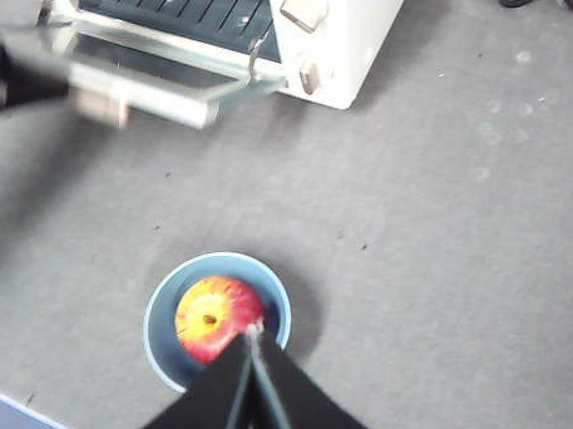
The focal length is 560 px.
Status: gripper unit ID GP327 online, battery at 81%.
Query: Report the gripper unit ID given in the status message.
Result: The gripper unit ID is GP327.
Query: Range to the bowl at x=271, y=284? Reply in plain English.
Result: The bowl at x=271, y=284 has a depth from the camera of 0.475m.
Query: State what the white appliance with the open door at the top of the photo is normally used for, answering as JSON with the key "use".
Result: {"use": "toasting, baking or heating food"}
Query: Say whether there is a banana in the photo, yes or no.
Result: No, there is no banana.
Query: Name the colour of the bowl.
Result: Blue
